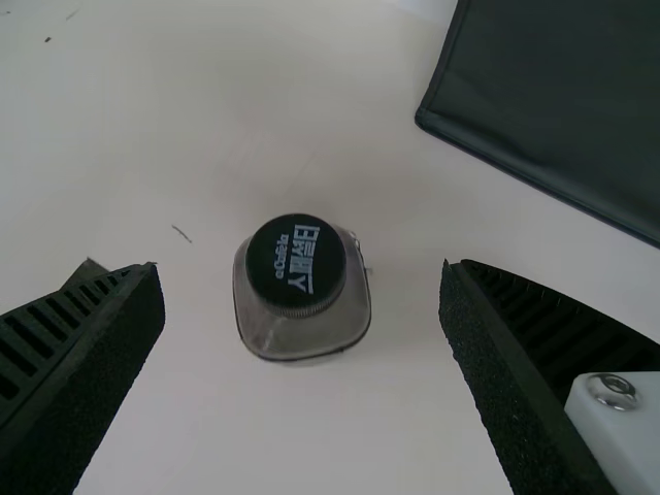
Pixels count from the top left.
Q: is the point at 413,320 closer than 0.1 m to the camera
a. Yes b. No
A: b
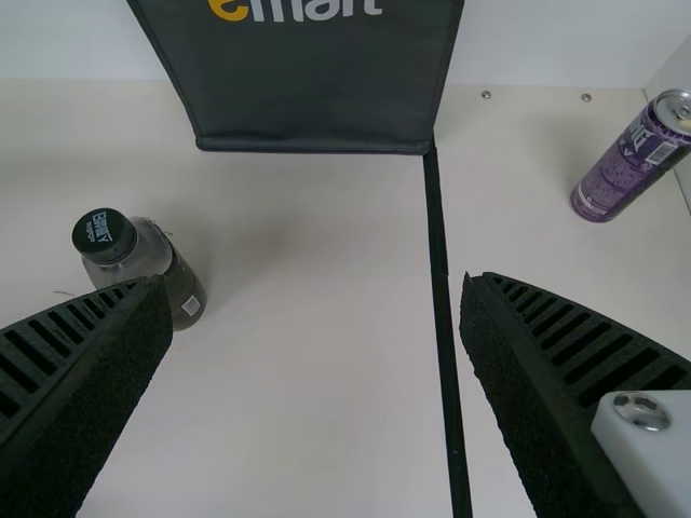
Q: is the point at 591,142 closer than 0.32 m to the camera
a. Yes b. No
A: b
